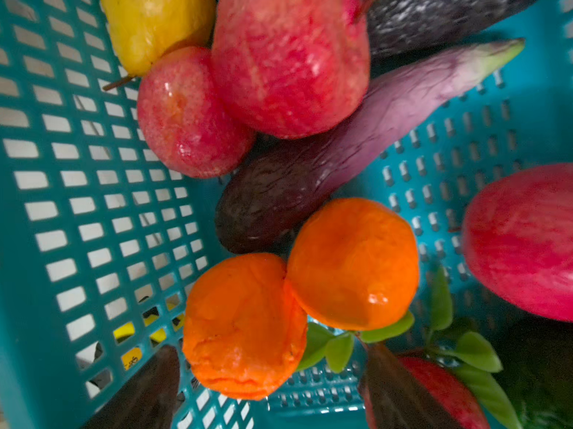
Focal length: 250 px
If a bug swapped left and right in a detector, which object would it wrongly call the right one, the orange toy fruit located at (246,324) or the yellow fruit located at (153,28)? the yellow fruit
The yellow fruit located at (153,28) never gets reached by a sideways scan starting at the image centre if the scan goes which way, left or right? right
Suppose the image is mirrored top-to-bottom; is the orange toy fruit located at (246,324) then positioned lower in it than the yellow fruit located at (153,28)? no
